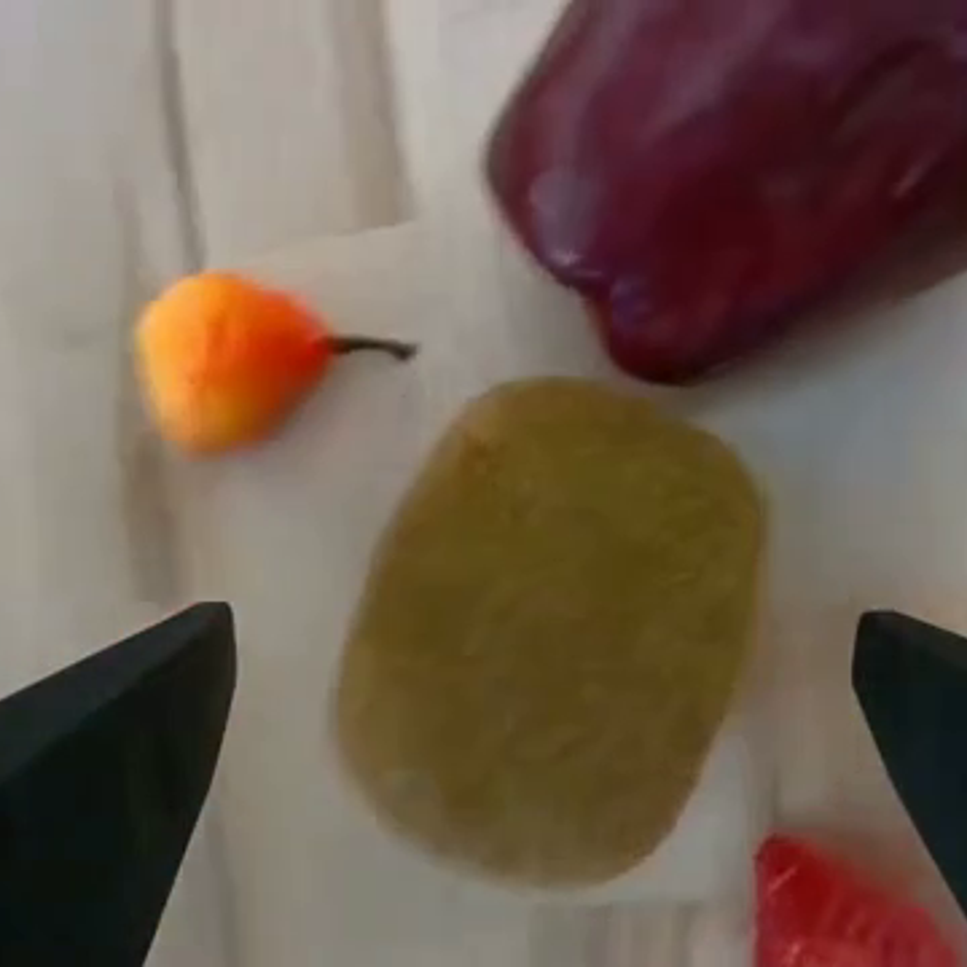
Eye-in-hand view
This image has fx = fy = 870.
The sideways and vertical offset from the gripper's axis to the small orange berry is 50 mm to the left and 27 mm up.
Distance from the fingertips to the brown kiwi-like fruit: 3 mm.
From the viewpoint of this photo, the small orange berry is 144 mm away.
